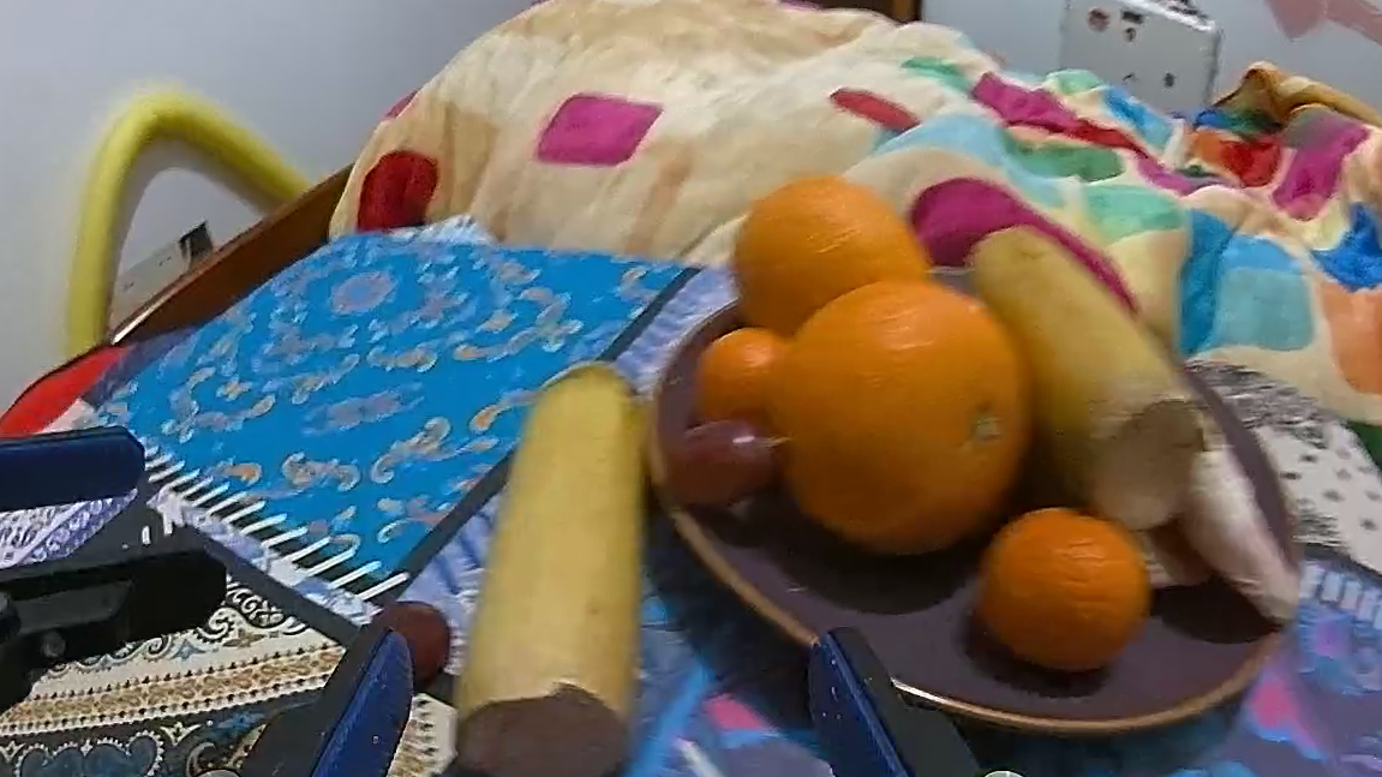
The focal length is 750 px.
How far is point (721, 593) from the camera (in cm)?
17.4
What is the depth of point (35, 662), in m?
0.09
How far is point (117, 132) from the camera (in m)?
0.92
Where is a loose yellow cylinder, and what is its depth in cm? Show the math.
Pixel: (561, 560)
Edges: (484, 562), (642, 592)
Span in pixels = √((642 - 484)² + (592 - 562)²) = 161 px
Physical span ≈ 3.3 cm
Depth = focal length × physical span / span in pixels = 750 × 3.3 / 161 = 15.4 cm
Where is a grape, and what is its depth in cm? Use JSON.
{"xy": [711, 461], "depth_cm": 16.1}
